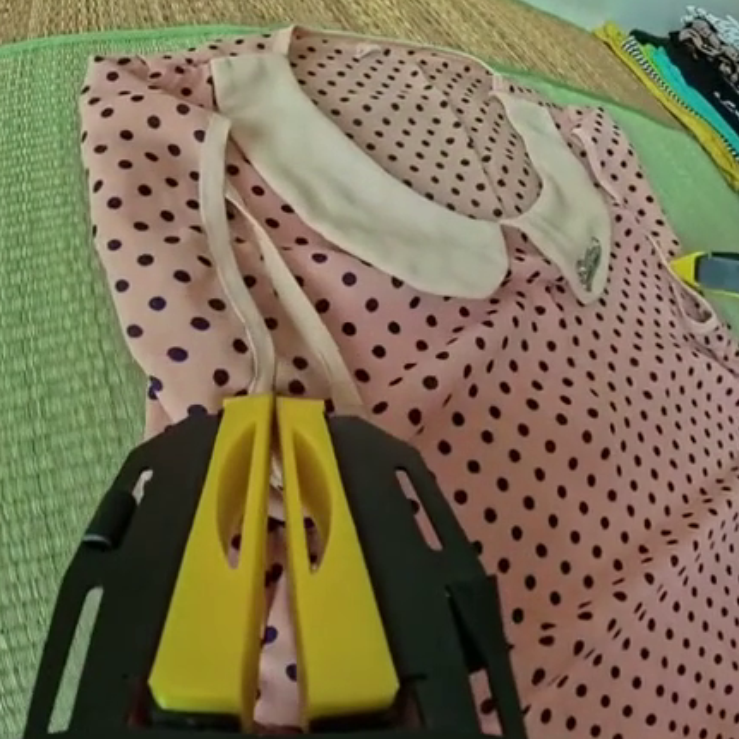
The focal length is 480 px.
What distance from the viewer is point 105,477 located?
0.610 feet

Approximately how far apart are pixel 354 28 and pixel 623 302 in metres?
0.38

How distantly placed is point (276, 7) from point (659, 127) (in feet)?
2.28

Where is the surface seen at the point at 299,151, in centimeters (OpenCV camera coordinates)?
(-4.2, -14.5, 30.3)

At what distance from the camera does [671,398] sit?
35.1 cm

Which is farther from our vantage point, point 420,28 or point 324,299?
point 420,28

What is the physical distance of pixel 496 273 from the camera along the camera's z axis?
319 mm

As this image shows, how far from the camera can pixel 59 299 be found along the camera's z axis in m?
0.21

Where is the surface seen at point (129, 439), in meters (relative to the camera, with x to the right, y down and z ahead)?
(-0.108, 0.031, 0.198)

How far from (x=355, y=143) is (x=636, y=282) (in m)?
0.28

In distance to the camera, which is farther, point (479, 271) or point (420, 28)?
point (420, 28)

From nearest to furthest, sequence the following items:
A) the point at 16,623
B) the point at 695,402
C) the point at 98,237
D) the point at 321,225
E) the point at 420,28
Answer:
1. the point at 16,623
2. the point at 98,237
3. the point at 321,225
4. the point at 695,402
5. the point at 420,28

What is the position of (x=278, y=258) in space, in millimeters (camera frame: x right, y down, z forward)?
(-47, -60, 252)

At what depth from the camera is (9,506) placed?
0.16 meters

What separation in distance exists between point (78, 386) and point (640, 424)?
35.3 centimetres

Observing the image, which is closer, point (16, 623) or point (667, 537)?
point (16, 623)

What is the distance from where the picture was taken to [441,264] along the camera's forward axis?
0.30m

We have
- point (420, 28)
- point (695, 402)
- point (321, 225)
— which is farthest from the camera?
point (420, 28)

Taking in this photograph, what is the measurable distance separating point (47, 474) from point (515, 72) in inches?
26.33

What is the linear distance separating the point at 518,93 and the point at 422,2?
0.745 ft

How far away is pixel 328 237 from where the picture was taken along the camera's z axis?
0.910 feet

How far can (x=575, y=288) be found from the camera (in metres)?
0.36

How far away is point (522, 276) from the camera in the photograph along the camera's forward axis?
1.089 ft
